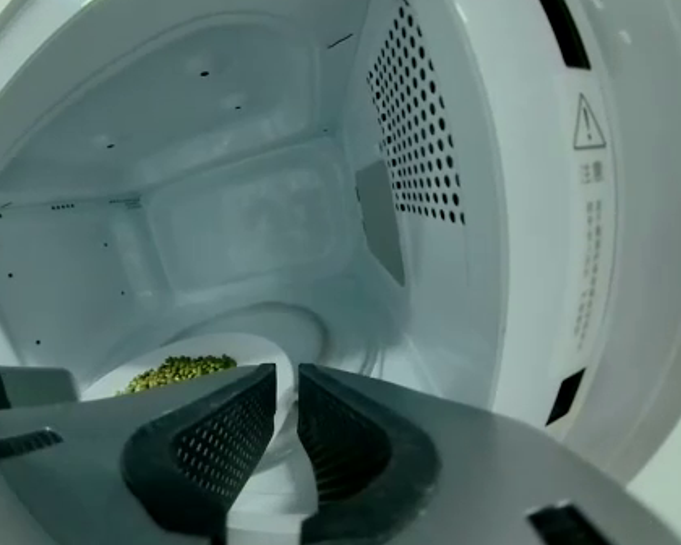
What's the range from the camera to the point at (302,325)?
I'd say 22.2 cm.
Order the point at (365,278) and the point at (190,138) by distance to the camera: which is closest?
The nearer one is the point at (190,138).
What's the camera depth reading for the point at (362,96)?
I'd say 11.4 cm.
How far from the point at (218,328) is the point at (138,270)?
Looks like 15.2 cm.
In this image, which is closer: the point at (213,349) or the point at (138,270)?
The point at (213,349) is in front.
